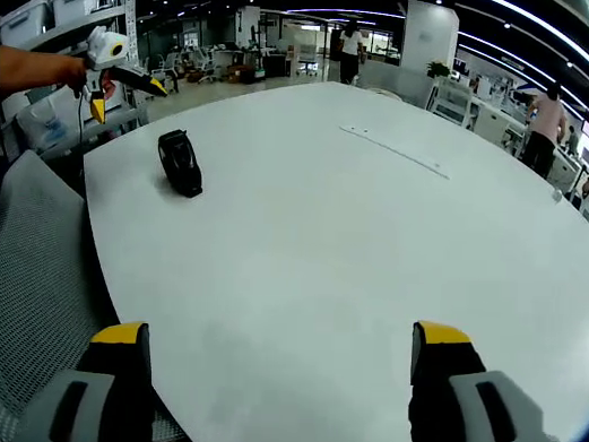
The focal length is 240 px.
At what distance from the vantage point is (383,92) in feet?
3.372

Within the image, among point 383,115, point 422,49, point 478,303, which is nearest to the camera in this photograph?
point 478,303

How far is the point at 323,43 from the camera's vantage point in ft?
15.287

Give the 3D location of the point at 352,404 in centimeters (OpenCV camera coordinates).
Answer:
(5.1, 15.7, 15.6)

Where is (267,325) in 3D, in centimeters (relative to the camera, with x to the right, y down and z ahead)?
(-2.5, 9.9, 21.1)

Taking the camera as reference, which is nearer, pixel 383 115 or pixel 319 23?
pixel 383 115

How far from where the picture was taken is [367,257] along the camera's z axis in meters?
0.277

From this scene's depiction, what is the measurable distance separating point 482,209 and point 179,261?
0.524 m

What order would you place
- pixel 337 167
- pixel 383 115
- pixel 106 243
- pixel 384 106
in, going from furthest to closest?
1. pixel 384 106
2. pixel 383 115
3. pixel 337 167
4. pixel 106 243

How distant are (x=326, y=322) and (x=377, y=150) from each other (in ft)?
1.318

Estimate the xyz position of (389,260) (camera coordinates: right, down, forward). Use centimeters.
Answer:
(11.6, 4.9, 27.4)

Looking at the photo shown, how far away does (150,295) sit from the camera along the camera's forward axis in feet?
0.711

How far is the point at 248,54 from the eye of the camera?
4090 millimetres

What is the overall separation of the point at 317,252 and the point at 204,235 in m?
0.142

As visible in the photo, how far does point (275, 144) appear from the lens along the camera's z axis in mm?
480

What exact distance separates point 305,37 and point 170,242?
6067 mm

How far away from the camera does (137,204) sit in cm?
32.0

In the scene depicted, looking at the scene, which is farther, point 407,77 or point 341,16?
point 341,16

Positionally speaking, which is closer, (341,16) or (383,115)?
(383,115)

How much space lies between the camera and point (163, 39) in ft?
12.067

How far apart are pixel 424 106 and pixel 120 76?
122.6 centimetres

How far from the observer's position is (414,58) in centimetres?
390.1

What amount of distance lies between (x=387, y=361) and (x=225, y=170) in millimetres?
369
